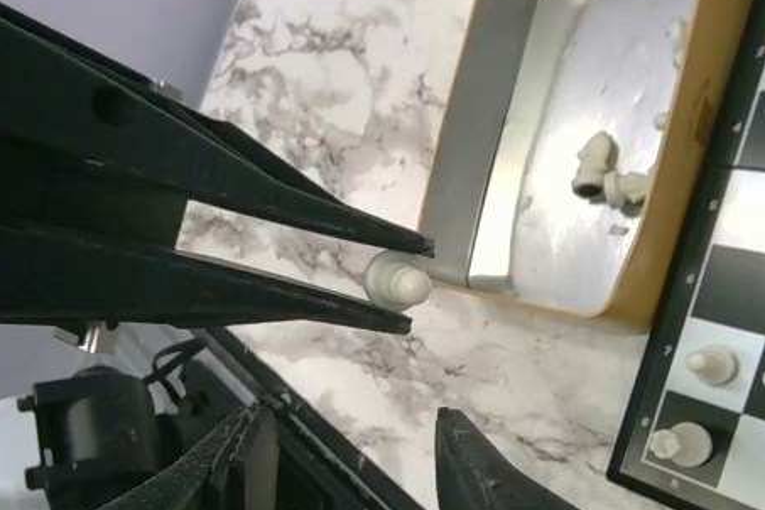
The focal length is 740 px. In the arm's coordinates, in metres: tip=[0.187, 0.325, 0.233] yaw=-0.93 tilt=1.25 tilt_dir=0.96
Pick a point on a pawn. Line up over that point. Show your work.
Pawn: pixel (397, 279)
Going straight down, the gripper lands at: (717, 466)
Error right in the image ≈ -0.003 m
Error up in the image ≈ 0.036 m
Image right, in the arm's axes = (cos(yaw), sin(yaw)) = (cos(-0.93), sin(-0.93)) = (0.598, -0.802)
Image up, in the arm's axes = (-sin(yaw), cos(yaw)) = (0.802, 0.598)
Move = error right × image right + error up × image up = -0.003 × (0.598, -0.802) + 0.036 × (0.802, 0.598) = (0.027, 0.024) m
Goal = tip + move = (0.187, 0.325) + (0.027, 0.024) = (0.214, 0.349) m
Distance to move = √(0.027² + 0.024²) = 0.036 m
Lined up already (within 0.02 m)? 0.036 ≥ 0.02, so no
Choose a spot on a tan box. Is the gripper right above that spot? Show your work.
Tan box: pixel (672, 141)
Going straight down, the gripper lands at: (717, 466)
Error right in the image ≈ 0.011 m (as if seen from straight overhead; perspective puts the point's pixel left of the landing spot)
Error up in the image ≈ 0.125 m
Image right, in the arm's axes = (cos(yaw), sin(yaw)) = (cos(-0.93), sin(-0.93)) = (0.598, -0.802)
Image up, in the arm's axes = (-sin(yaw), cos(yaw)) = (0.802, 0.598)
Move = error right × image right + error up × image up = 0.011 × (0.598, -0.802) + 0.125 × (0.802, 0.598) = (0.107, 0.066) m
Goal = tip + move = (0.187, 0.325) + (0.107, 0.066) = (0.294, 0.391) m
Distance to move = √(0.107² + 0.066²) = 0.126 m
Lined up (within 0.02 m)? 0.126 ≥ 0.02, so no
